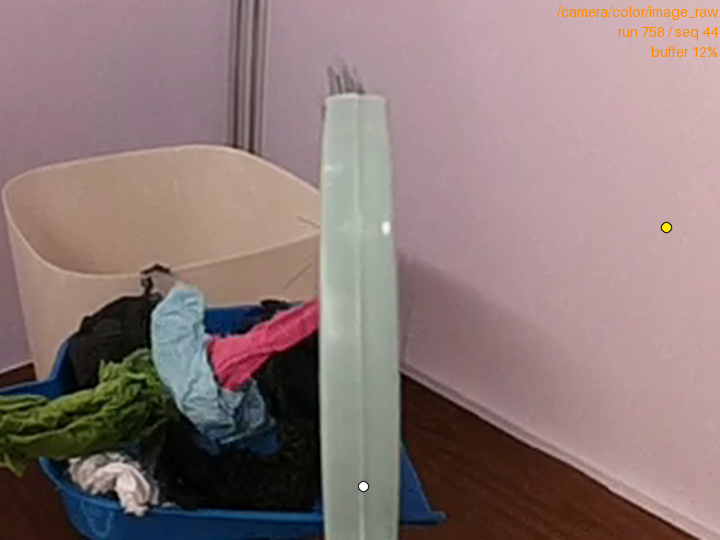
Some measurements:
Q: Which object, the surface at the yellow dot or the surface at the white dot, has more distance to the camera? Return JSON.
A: {"value": "surface at the yellow dot"}
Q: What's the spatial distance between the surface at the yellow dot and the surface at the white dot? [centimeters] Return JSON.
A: {"value_cm": 56.1}
